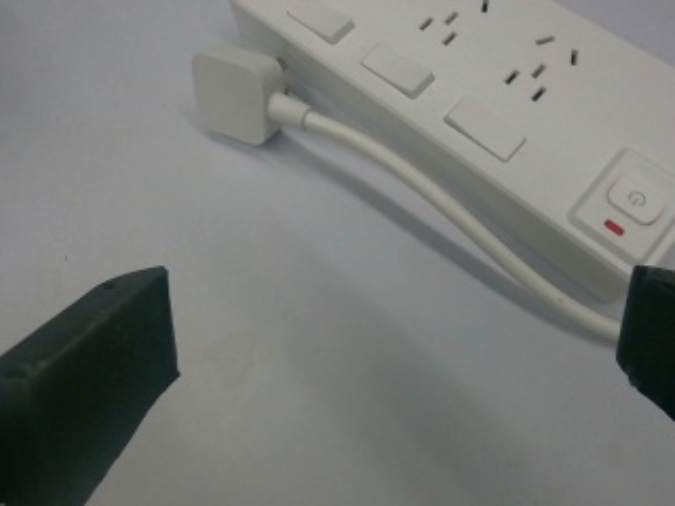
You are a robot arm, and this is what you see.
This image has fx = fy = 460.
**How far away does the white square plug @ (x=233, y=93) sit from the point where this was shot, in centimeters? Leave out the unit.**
19.2

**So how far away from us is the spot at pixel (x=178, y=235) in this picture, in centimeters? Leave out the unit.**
20.2

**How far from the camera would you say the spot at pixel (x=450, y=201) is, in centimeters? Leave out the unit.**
17.0

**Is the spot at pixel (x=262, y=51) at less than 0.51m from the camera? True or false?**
true

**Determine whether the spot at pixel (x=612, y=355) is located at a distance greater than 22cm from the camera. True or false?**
false

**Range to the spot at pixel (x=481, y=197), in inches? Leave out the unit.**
6.9

